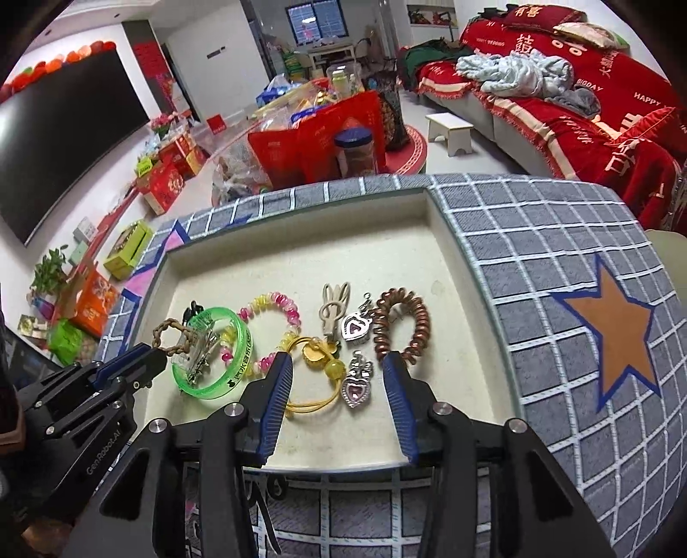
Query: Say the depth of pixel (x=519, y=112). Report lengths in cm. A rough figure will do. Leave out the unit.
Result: 72
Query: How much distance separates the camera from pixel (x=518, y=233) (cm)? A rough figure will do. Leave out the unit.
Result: 21
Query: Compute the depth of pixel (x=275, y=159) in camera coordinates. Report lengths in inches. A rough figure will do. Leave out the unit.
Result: 23
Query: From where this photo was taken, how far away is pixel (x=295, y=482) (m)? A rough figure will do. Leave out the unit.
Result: 0.13
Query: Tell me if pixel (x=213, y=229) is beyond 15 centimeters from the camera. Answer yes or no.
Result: yes
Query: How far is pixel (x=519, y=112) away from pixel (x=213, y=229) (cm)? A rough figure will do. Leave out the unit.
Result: 124
